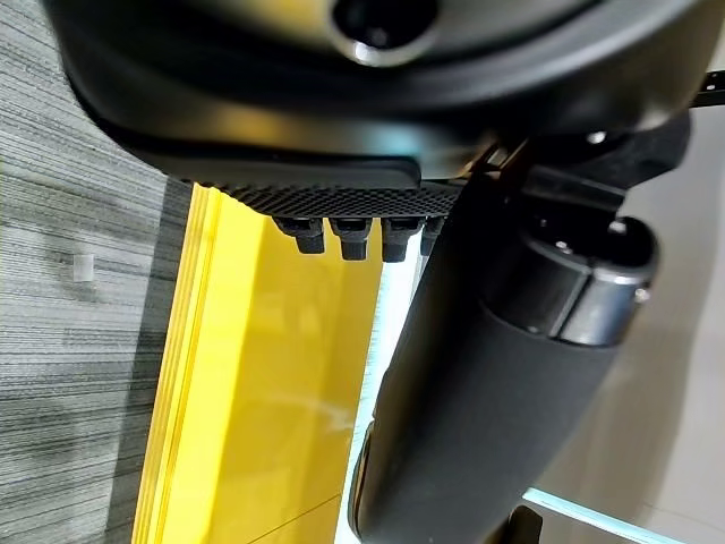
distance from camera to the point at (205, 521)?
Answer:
507 mm
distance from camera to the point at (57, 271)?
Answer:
472 mm
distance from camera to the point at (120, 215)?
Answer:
524 mm
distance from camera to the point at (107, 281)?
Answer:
518 mm
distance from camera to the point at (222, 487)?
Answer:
522 mm
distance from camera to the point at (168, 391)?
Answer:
457 mm
